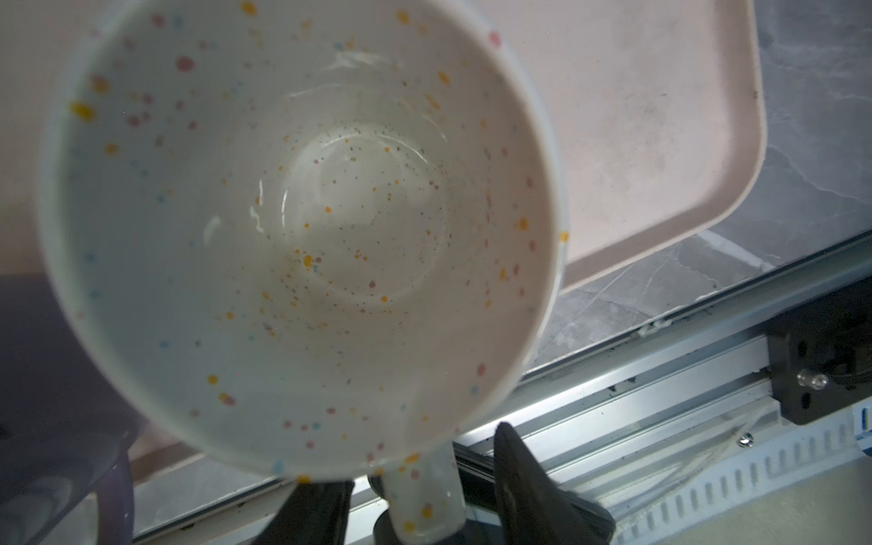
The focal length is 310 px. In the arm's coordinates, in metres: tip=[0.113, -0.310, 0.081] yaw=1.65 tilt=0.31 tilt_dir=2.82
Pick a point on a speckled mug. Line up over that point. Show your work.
Speckled mug: at (304, 214)
Spot straight below the gripper: (422, 443)
Error right in the picture ≈ -0.044 m
Error up in the picture ≈ 0.065 m
Picture right, in the arm's axes = (cos(yaw), sin(yaw)) = (cos(1.65), sin(1.65)) = (-0.079, 0.997)
Picture up, in the arm's axes = (-sin(yaw), cos(yaw)) = (-0.997, -0.079)
Move = error right * picture right + error up * picture up = -0.044 * (-0.079, 0.997) + 0.065 * (-0.997, -0.079) = (-0.061, -0.049) m
Goal = tip + move = (0.113, -0.310) + (-0.061, -0.049) = (0.052, -0.359) m
Length of the move = sqrt((-0.061)^2 + (-0.049)^2) = 0.078 m
Lined up to begin with (within 0.02 m)? 0.078 >= 0.02, so no
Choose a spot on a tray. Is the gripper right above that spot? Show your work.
Tray: at (646, 71)
Spot straight below the gripper: (422, 443)
Error right in the picture ≈ 0.115 m
Error up in the picture ≈ 0.126 m
Picture right, in the arm's axes = (cos(yaw), sin(yaw)) = (cos(1.65), sin(1.65)) = (-0.079, 0.997)
Picture up, in the arm's axes = (-sin(yaw), cos(yaw)) = (-0.997, -0.079)
Move = error right * picture right + error up * picture up = 0.115 * (-0.079, 0.997) + 0.126 * (-0.997, -0.079) = (-0.135, 0.105) m
Goal = tip + move = (0.113, -0.310) + (-0.135, 0.105) = (-0.022, -0.205) m
Length of the move = sqrt((-0.135)^2 + 0.105^2) = 0.171 m
Lined up (within 0.02 m)? 0.171 >= 0.02, so no
